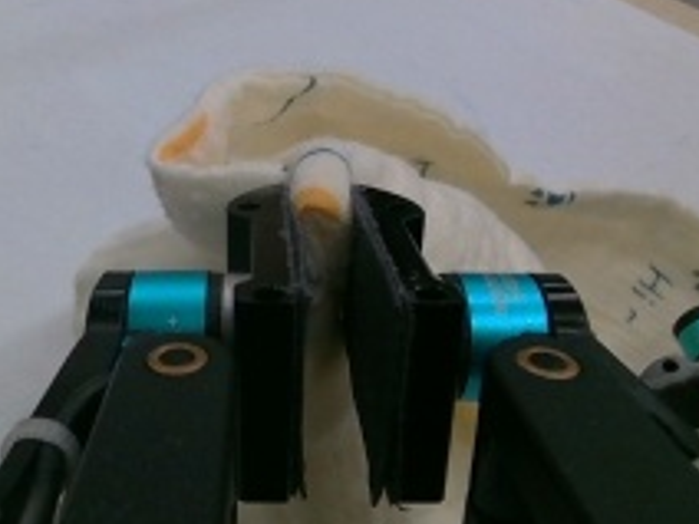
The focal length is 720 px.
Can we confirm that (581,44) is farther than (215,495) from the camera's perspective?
Yes

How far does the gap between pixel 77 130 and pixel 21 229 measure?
0.055 meters

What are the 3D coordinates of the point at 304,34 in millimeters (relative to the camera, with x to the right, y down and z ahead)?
(-22, -109, 337)

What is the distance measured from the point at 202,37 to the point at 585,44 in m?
0.209

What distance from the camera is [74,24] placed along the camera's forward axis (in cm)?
29.8

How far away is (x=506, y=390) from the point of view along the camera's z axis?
72 mm

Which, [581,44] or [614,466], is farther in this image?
[581,44]

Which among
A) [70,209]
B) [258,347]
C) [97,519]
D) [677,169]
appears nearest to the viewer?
[97,519]

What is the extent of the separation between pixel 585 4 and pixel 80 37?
0.974ft

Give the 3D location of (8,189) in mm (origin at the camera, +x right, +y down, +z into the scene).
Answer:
(-111, -23, 219)

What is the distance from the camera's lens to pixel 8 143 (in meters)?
0.235

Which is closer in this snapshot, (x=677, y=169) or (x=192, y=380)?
(x=192, y=380)

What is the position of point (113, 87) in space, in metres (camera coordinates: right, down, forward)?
(-0.094, -0.070, 0.272)

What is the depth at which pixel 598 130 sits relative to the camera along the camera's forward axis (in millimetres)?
333

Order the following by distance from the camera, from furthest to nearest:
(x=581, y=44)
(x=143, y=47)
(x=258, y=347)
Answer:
(x=581, y=44)
(x=143, y=47)
(x=258, y=347)

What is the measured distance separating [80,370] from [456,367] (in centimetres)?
4.1

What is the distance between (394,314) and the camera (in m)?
0.082

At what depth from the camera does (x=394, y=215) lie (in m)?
0.104

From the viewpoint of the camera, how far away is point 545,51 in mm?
380

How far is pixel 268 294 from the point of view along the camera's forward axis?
8.1cm

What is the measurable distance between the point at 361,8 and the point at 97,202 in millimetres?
205

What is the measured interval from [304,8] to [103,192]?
0.580 feet

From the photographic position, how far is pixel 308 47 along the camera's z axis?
329 millimetres
